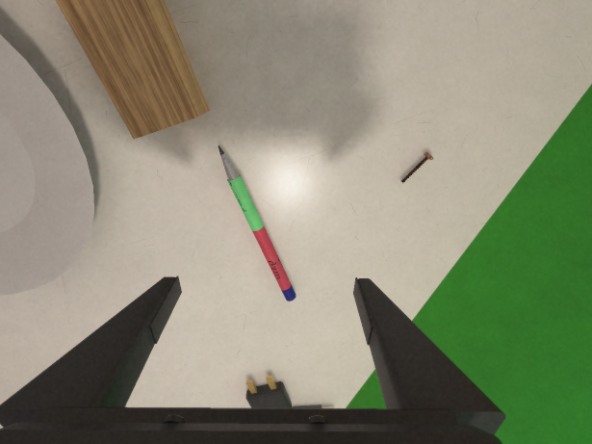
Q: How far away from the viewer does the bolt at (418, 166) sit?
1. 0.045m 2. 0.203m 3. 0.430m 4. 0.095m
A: 2. 0.203m
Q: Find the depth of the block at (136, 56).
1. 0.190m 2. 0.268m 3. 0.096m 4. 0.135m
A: 4. 0.135m
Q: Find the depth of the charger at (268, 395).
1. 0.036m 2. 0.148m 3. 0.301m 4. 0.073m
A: 3. 0.301m
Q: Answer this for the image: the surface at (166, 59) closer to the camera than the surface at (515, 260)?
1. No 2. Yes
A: 2. Yes
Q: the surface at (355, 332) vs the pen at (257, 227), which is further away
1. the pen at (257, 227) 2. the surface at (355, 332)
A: 2. the surface at (355, 332)
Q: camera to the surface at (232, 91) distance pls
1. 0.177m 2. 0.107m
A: 1. 0.177m
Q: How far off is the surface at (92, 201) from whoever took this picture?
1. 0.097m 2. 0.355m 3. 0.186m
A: 3. 0.186m
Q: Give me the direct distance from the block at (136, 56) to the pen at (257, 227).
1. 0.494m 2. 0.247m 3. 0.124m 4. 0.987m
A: 3. 0.124m
